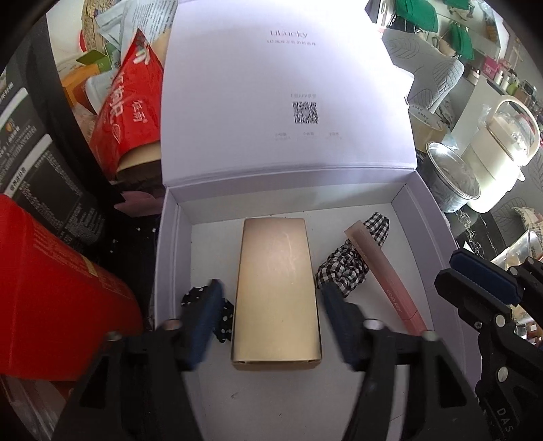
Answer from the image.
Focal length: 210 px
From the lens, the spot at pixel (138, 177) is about 6.0 in away.
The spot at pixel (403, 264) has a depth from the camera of 6.7 in.
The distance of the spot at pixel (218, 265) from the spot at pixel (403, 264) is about 6.7 in.
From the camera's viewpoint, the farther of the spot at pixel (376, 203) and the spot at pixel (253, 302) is the spot at pixel (376, 203).
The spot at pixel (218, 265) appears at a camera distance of 6.6 in.
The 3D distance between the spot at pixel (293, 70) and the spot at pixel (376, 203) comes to 6.0 in.
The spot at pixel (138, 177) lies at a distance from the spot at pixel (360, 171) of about 7.4 in.
